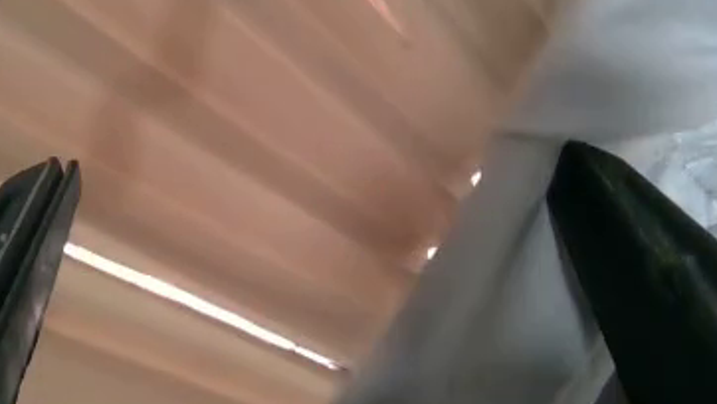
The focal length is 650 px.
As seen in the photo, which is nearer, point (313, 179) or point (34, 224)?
point (34, 224)

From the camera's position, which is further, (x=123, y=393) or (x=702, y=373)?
(x=123, y=393)

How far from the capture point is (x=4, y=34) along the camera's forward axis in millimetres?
634

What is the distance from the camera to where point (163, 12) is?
74.7cm

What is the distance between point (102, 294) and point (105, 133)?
221 mm

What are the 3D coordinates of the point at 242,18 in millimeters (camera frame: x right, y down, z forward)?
(-150, -234, 816)

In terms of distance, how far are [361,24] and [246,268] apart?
39.3 centimetres

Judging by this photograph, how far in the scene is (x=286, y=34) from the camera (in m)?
0.867

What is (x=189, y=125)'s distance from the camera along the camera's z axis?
2.668ft

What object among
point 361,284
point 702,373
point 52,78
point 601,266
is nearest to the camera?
point 702,373

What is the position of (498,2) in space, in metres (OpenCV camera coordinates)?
(0.227, -0.335, 1.136)

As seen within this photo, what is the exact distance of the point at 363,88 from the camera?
3.249ft

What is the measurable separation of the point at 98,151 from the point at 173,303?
0.251m

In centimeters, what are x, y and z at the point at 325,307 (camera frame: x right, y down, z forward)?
(-6.0, 17.7, 110.0)

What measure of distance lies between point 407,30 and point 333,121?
188mm

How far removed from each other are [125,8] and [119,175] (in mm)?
201

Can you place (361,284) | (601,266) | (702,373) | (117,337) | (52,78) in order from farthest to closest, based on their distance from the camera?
(361,284) → (117,337) → (52,78) → (601,266) → (702,373)

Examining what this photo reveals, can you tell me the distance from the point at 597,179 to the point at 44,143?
0.694 m

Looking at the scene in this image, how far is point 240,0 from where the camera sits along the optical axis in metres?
0.807

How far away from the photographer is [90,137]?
2.415 feet

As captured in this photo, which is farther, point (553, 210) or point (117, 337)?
point (117, 337)

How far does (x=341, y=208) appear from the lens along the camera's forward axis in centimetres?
103.7

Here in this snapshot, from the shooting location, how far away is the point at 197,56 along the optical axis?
2.598 ft
